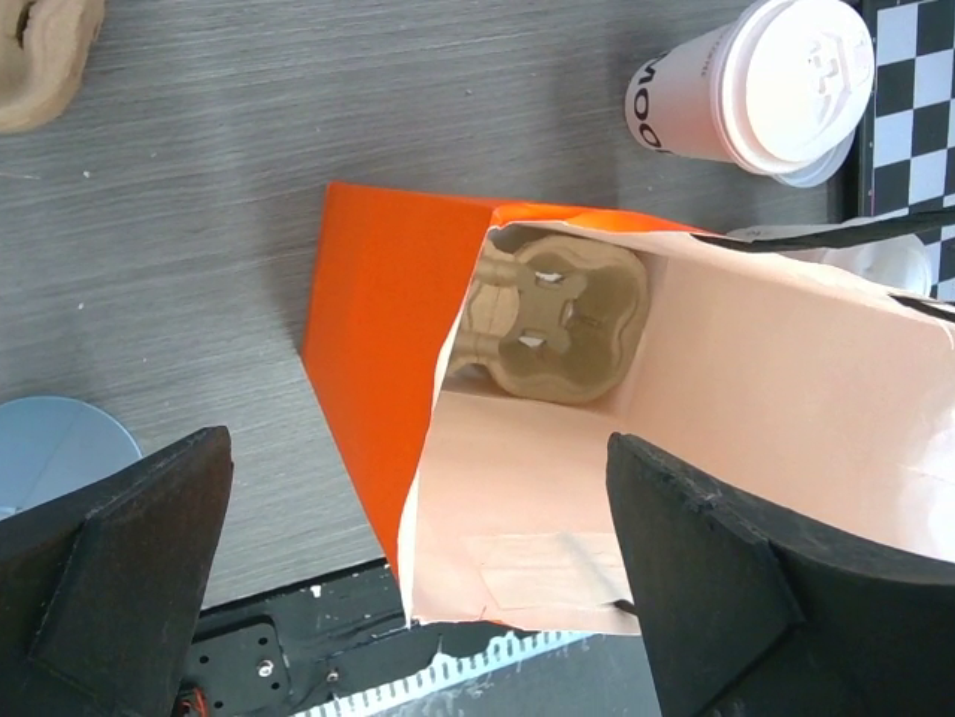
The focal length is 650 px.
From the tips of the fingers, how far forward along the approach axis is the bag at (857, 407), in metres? About 0.062 metres, forward only.
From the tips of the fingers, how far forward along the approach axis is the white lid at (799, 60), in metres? About 0.243 metres, forward only.
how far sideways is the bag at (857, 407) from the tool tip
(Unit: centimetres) Just about 16.8 centimetres right.
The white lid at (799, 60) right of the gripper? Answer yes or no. Yes
